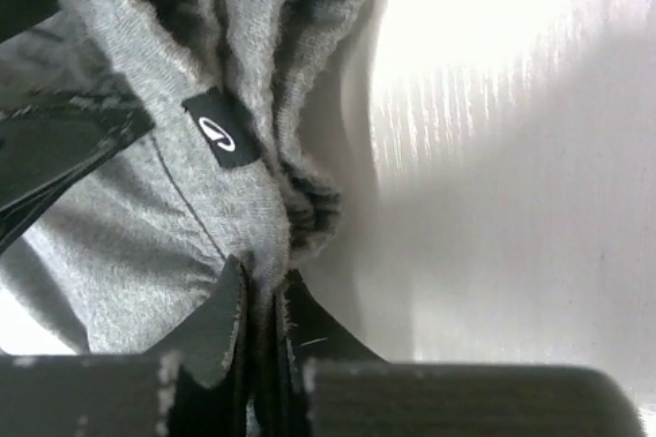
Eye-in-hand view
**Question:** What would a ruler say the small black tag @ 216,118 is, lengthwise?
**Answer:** 2.2 cm.

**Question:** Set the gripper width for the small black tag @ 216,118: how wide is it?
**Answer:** 1.3 cm.

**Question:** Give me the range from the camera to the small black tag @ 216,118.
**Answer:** 13.8 cm.

